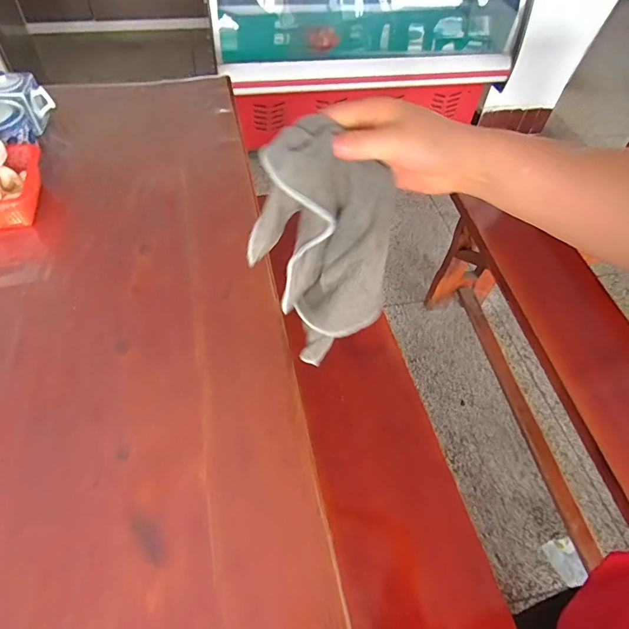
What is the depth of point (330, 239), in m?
0.370
